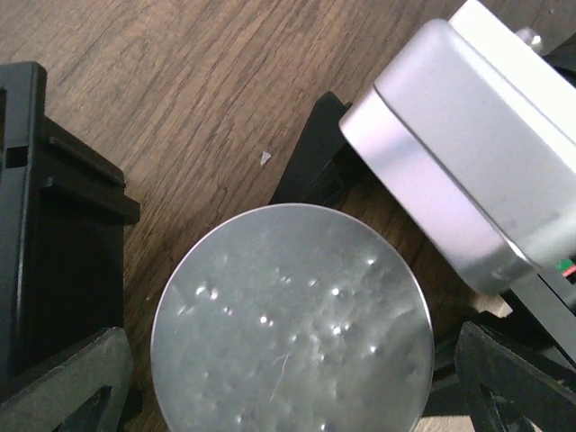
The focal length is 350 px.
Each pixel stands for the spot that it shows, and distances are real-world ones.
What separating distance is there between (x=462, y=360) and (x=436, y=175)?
0.060 metres

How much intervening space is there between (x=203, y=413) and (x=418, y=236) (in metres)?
0.126

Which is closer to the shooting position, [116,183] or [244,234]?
[244,234]

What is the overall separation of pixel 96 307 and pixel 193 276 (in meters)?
0.068

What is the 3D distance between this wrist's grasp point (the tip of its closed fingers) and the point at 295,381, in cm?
1.2

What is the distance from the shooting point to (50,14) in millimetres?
219

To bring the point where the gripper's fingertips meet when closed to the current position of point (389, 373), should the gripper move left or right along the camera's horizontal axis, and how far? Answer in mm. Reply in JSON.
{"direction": "right", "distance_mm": 27}

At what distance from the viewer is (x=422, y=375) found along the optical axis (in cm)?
10.0

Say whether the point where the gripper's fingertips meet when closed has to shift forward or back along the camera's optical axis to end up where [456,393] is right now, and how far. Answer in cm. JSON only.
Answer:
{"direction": "forward", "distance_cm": 1.7}

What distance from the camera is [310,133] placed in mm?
130

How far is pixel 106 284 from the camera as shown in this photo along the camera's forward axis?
0.516 ft

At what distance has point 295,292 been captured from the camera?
10.7cm

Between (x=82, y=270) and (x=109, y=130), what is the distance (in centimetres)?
9.5

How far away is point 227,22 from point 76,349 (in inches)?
7.80

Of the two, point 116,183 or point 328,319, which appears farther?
point 116,183

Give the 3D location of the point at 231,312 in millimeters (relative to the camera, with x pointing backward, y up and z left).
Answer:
(-105, -28, 18)

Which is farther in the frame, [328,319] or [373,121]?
[328,319]

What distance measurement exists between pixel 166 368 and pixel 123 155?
0.135 metres

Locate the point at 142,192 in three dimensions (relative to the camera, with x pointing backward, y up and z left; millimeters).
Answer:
(-188, 14, 80)

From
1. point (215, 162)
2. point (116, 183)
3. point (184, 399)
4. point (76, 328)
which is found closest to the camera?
point (184, 399)

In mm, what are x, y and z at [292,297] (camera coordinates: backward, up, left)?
(-107, -24, 0)

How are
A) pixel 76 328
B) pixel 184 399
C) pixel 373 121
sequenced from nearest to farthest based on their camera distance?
pixel 373 121
pixel 184 399
pixel 76 328

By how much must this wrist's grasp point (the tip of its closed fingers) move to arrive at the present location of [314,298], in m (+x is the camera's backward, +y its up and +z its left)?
(-0.012, 0.011, -0.006)

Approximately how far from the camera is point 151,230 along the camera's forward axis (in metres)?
0.183

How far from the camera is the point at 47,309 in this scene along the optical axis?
0.113 m

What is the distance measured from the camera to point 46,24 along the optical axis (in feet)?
0.712

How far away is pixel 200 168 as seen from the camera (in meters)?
0.190
